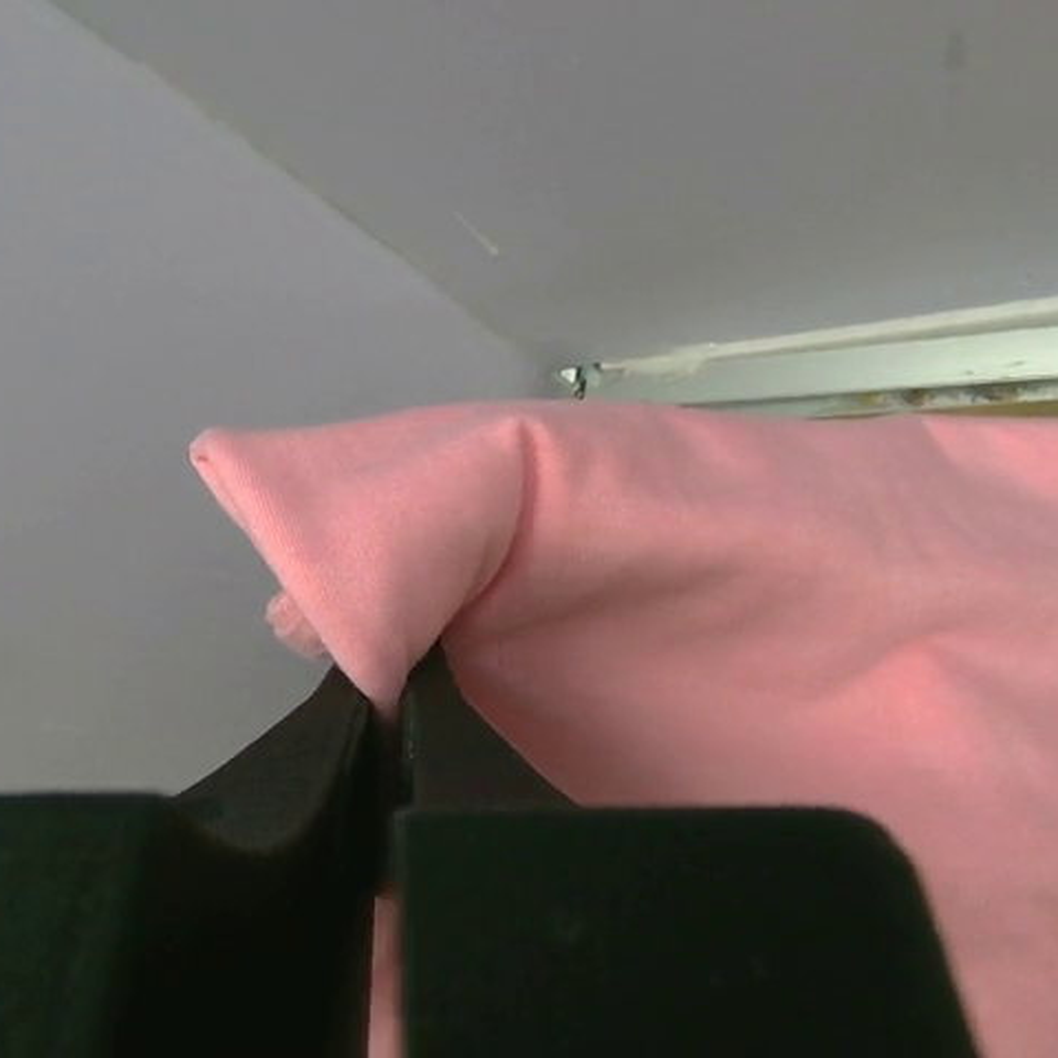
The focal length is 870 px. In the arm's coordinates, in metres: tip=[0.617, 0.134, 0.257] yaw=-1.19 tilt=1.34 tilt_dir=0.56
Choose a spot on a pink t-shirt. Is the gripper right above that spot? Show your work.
Pink t-shirt: at (781, 618)
Going straight down, the gripper lands at: (396, 648)
Gap right in the picture ≈ 0.043 m
Gap up in the picture ≈ 0.017 m
Picture right, in the arm's axes = (cos(yaw), sin(yaw)) = (cos(-1.19), sin(-1.19)) = (0.372, -0.928)
Picture up, in the arm's axes = (-sin(yaw), cos(yaw)) = (0.928, 0.372)
Move = gap right × picture right + gap up × picture up = 0.043 × (0.372, -0.928) + 0.017 × (0.928, 0.372) = (0.032, -0.034) m
Goal = tip + move = (0.617, 0.134) + (0.032, -0.034) = (0.649, 0.100) m
Length of the move = √(0.032² + (-0.034)²) = 0.047 m
Lined up (within 0.02 m)? 0.047 ≥ 0.02, so no
